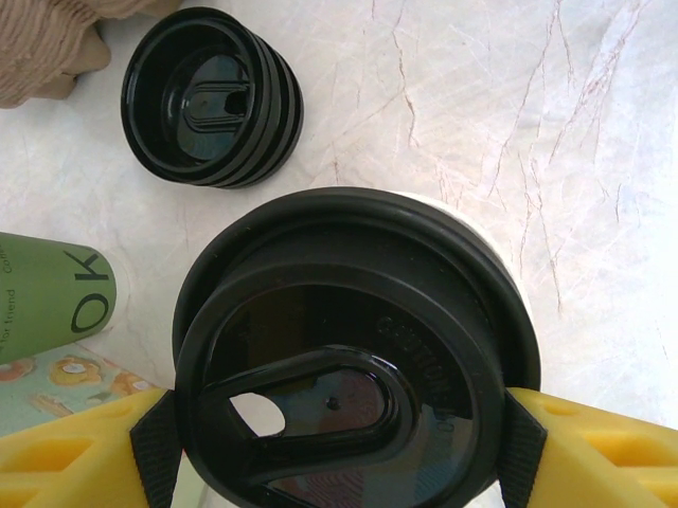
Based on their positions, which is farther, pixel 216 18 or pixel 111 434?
pixel 216 18

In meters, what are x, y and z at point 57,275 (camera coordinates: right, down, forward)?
(-0.162, 0.012, 0.243)

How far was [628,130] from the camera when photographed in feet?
0.66

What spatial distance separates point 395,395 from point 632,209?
0.18 metres

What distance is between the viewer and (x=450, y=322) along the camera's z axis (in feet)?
0.25

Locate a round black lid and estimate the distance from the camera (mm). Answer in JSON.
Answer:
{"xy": [350, 360], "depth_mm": 84}

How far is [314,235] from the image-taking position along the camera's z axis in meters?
0.09

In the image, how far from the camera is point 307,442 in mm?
91

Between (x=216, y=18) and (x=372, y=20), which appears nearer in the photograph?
(x=216, y=18)

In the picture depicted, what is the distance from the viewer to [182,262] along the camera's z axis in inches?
11.19

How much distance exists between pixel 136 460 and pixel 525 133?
22.2 cm

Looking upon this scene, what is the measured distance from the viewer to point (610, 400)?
201mm

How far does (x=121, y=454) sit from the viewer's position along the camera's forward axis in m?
0.07

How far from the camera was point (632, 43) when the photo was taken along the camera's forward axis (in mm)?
201

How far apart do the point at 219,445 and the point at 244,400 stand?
0.035 ft

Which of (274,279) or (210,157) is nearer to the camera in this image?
(274,279)

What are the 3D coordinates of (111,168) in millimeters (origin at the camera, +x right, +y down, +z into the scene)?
(-165, -64, 307)
